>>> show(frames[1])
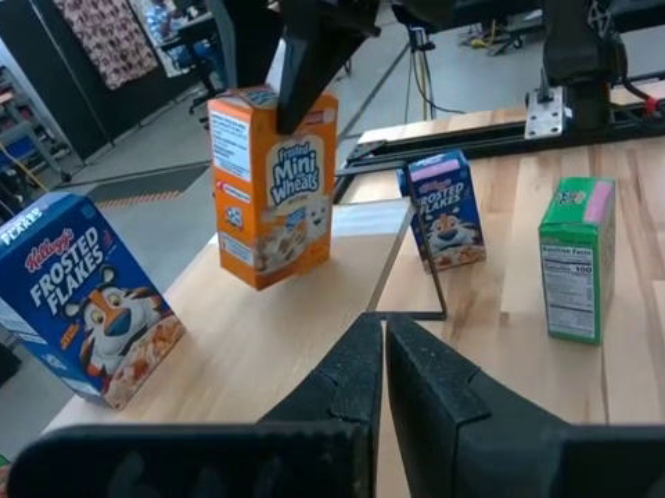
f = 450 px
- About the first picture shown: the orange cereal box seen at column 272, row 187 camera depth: 28 cm.
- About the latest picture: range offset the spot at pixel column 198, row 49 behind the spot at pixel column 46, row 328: 382 cm.
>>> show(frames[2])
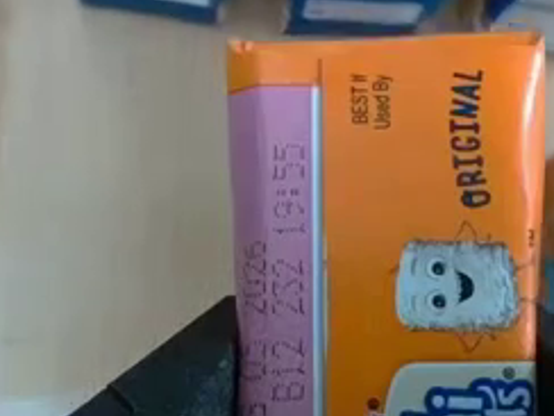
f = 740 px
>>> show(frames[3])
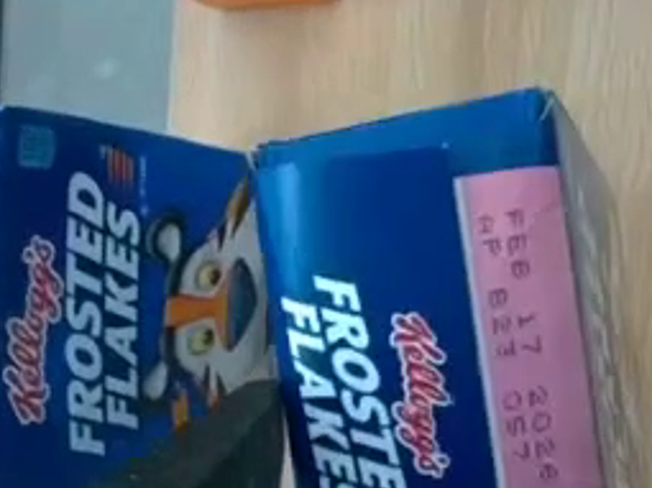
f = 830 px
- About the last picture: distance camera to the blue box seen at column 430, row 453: 10 cm.
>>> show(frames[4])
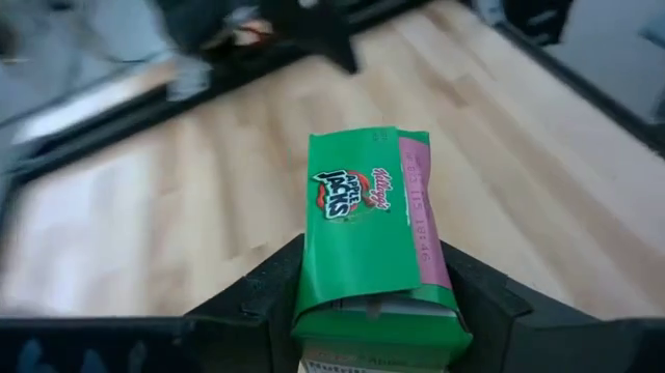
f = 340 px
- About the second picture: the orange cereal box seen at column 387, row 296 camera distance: 9 cm.
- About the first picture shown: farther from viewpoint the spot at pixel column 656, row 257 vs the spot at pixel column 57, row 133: The spot at pixel column 57, row 133.
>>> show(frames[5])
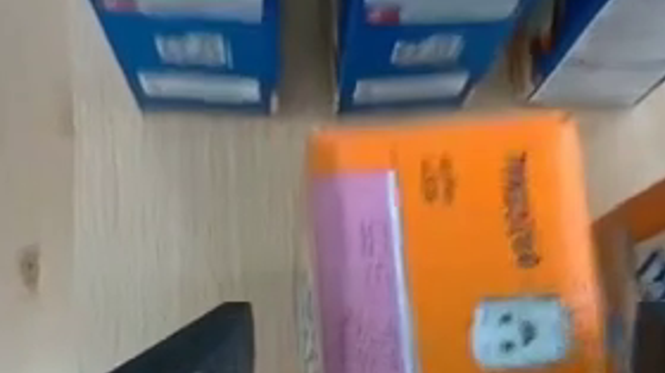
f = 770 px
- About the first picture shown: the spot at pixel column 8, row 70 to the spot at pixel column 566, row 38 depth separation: 358 cm.
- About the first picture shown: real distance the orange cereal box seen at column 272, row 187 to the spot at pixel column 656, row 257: 38 cm.
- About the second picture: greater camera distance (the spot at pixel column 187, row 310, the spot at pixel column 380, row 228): The spot at pixel column 187, row 310.
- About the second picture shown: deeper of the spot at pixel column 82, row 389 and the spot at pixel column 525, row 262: The spot at pixel column 82, row 389.
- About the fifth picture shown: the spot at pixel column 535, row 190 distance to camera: 11 cm.
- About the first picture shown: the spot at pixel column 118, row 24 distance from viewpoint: 489 cm.
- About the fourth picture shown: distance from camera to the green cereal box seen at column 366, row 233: 8 cm.
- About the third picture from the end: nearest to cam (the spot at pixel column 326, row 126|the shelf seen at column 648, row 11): The shelf seen at column 648, row 11.
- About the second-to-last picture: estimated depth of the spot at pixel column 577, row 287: 25 cm.
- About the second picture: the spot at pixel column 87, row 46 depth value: 22 cm.
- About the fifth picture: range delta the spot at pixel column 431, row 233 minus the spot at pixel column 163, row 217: -13 cm.
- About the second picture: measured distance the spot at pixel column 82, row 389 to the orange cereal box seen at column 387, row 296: 14 cm.
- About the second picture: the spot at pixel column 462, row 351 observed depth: 8 cm.
